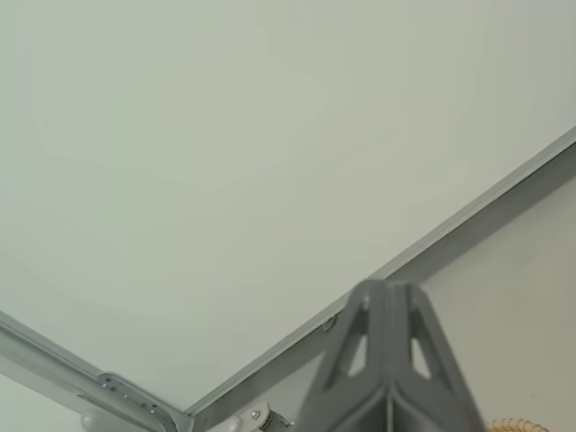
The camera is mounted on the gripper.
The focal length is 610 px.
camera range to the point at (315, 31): 73 cm
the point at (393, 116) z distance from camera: 78 cm
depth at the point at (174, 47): 76 cm
